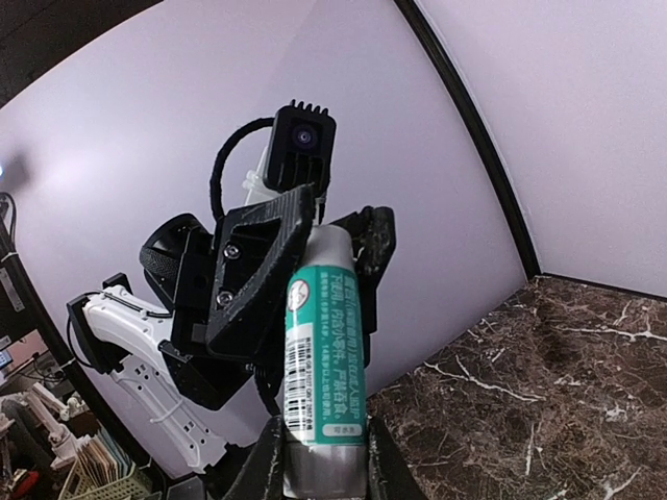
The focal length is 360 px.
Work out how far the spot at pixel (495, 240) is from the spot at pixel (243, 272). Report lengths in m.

Around 0.76 m, point to point.

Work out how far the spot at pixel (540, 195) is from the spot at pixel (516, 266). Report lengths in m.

Around 0.20 m, point to point.

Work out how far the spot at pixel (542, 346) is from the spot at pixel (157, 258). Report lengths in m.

Around 0.60 m, point to point.

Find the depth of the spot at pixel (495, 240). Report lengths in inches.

30 in.

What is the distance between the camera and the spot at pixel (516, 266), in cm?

Its depth is about 78 cm.

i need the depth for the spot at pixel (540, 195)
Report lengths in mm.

Close to 659 mm.

